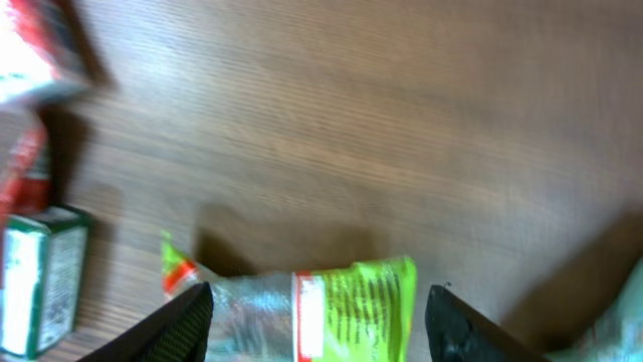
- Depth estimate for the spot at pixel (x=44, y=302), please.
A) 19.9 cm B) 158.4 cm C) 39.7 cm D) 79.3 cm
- A)
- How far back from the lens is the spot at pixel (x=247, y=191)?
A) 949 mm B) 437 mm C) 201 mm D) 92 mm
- C)
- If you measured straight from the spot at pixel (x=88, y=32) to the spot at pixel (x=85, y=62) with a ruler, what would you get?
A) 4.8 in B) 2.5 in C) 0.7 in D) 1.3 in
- C)
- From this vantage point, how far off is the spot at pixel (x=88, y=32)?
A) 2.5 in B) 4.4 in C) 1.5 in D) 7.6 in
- D)
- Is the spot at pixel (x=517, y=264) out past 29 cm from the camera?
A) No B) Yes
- A)
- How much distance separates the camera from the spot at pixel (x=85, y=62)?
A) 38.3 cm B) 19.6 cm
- B)
